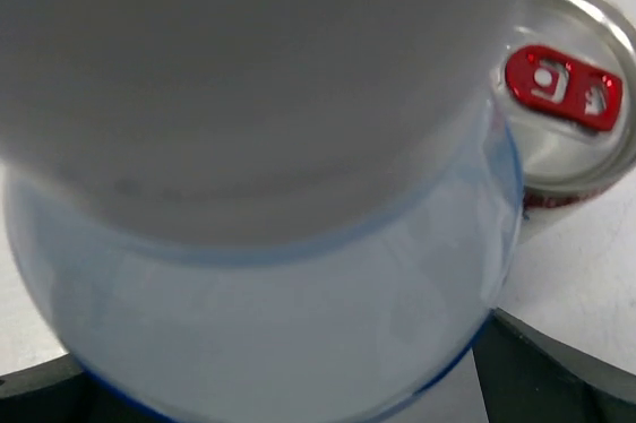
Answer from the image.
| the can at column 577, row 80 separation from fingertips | 0.09 m |
